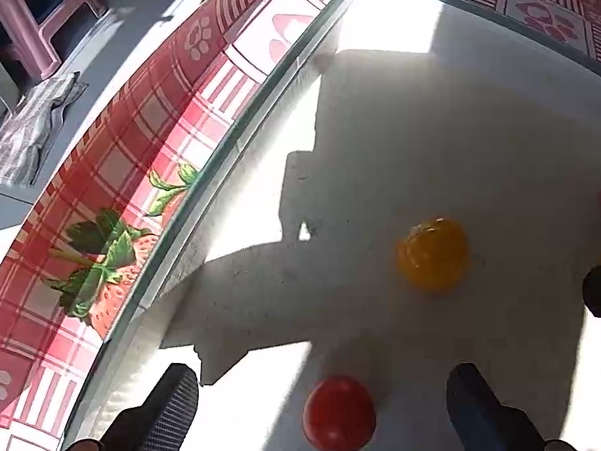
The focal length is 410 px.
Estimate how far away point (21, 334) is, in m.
0.105
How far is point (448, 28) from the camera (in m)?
0.173
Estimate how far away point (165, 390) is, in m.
0.095
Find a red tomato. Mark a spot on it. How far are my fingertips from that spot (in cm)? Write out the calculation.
Where the fingertips would meet: pixel (321, 367), depth ~ 13.1 cm
Red tomato: pixel (337, 413), depth ~ 11.2 cm
Ahead = object depth - fingertip depth = 11.2 - 13.1 = -1.9 cm
Right of the fingertips ~ 0.5 cm
Down from the fingertips ~ 0.9 cm
Total distance = sqrt(ahead**2 + right**2 + down**2) = sqrt((-1.9)**2 + 0.5**2 + 0.9**2) = 2.2 cm
